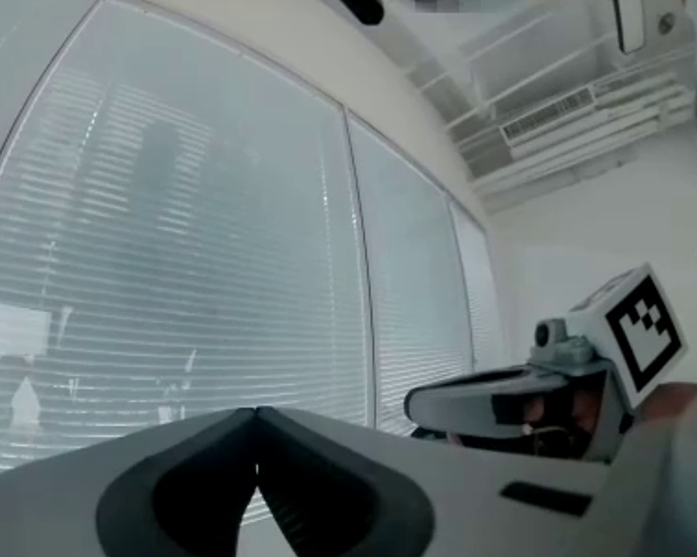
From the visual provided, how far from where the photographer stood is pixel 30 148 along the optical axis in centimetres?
28.9

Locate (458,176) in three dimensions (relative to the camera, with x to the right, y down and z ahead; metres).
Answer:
(1.065, -0.947, 2.634)

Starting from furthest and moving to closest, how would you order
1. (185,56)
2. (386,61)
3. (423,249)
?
1. (386,61)
2. (423,249)
3. (185,56)

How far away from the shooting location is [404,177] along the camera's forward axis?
1583 millimetres

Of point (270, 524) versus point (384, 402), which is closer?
point (270, 524)

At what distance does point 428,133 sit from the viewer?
229.0cm

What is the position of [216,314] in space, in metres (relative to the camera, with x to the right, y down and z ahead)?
(-0.290, 0.082, 0.567)

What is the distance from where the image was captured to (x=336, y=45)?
1501mm

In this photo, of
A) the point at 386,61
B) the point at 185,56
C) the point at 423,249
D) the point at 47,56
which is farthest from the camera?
the point at 386,61

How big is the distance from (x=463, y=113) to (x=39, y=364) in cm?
364.3

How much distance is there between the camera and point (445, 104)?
2.737 metres

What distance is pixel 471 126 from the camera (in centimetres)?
289.7

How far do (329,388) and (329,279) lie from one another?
0.334 metres

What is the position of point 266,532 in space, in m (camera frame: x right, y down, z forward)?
(-0.145, 0.592, 0.492)

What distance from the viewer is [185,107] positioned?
609 mm

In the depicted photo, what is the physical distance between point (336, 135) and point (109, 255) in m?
1.035

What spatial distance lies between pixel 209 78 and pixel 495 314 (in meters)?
2.740

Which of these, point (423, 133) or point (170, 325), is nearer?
point (170, 325)

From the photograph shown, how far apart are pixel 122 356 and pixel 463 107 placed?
344.8 cm

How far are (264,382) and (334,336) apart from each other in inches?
11.28

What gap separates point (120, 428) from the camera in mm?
354

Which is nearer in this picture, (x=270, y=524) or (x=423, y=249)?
(x=270, y=524)

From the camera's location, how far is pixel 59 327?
12.10 inches
